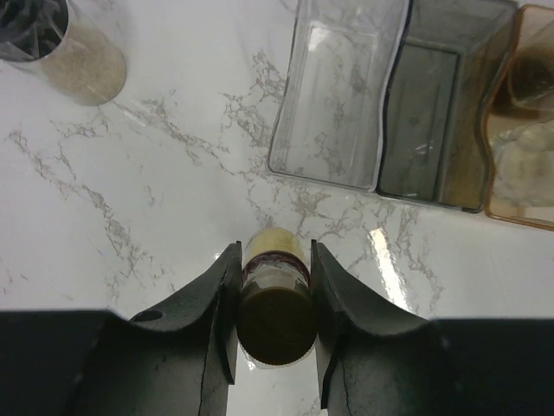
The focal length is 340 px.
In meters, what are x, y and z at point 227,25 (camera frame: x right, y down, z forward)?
(-0.051, -0.171, 0.313)

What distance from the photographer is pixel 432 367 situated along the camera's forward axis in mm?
32

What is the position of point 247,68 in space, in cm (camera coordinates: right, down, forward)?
(-3.2, -13.1, 31.2)

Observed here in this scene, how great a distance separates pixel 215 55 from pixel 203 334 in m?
0.306

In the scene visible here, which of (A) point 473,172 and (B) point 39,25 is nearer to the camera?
(B) point 39,25

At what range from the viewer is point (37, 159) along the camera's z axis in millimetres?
310

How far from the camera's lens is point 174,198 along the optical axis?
1.015 feet

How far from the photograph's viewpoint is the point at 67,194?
0.310m

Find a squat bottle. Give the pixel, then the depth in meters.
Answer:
(80, 61), 0.254 meters

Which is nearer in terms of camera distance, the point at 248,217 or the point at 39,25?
the point at 39,25

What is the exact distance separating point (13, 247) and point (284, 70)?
0.298 metres

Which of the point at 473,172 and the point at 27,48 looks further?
the point at 473,172

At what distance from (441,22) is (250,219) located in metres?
0.233

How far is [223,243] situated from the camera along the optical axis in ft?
1.011

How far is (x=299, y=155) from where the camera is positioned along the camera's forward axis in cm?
31.0

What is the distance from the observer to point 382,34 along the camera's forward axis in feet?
1.022

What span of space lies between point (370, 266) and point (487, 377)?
28.6 centimetres

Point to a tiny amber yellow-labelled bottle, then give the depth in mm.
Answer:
[275,299], 114 mm

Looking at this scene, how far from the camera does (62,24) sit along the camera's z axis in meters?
0.222
